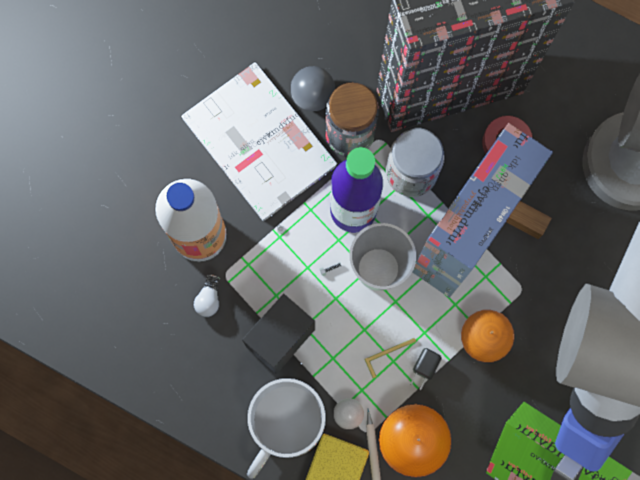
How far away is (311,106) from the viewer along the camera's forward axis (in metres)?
1.40

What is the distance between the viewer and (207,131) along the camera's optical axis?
1.42 m

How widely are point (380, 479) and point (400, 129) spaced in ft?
1.45

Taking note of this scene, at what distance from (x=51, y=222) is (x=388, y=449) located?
510 millimetres

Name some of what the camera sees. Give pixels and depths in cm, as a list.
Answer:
- cup (382, 256): 140.0 cm
- box (461, 54): 121.6 cm

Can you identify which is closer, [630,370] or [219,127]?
[630,370]

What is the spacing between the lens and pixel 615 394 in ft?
3.22

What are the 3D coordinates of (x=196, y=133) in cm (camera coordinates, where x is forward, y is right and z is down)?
(142.4, -15.8, -13.6)

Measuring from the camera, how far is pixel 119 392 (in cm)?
137.0

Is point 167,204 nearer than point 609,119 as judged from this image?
Yes

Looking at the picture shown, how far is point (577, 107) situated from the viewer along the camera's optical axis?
4.742 feet

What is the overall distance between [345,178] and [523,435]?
343 mm

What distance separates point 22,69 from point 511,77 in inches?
24.73

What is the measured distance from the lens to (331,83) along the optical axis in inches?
55.25

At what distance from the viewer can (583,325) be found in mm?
969

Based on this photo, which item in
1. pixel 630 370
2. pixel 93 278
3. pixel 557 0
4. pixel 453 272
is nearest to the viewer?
pixel 630 370

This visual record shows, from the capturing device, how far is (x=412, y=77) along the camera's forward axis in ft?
4.08

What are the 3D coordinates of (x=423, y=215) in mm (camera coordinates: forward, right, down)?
(1415, 131, -31)
